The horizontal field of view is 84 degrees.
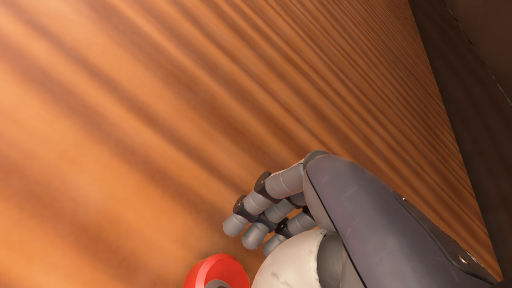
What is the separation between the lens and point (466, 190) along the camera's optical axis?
0.72 meters

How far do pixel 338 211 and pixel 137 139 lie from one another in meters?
0.18

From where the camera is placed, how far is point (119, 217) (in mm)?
190

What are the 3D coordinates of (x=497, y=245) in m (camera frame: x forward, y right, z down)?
(0.630, 0.535, 0.225)

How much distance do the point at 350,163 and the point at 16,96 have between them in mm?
211

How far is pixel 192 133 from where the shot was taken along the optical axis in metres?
0.26

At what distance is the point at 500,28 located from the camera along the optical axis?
117.0cm

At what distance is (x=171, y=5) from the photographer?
33.1 cm

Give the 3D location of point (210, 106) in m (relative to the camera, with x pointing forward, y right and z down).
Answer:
(0.293, -0.047, -0.039)

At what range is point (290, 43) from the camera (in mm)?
482

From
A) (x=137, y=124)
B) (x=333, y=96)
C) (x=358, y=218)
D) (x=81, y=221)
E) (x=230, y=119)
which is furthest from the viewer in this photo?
(x=333, y=96)

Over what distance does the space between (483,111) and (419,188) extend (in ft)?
1.88

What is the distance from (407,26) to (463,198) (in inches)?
41.81

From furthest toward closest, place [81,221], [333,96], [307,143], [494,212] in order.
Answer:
[494,212] → [333,96] → [307,143] → [81,221]

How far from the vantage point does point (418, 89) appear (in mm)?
913

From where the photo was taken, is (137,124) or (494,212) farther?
(494,212)

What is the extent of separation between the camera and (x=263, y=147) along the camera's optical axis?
314 mm

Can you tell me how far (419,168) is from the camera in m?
0.58

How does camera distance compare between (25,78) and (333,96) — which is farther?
(333,96)

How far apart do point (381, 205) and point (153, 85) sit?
0.23m

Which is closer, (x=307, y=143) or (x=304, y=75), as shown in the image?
(x=307, y=143)

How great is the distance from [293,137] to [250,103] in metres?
0.07

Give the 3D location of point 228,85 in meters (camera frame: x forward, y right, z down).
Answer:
(0.327, -0.032, -0.067)
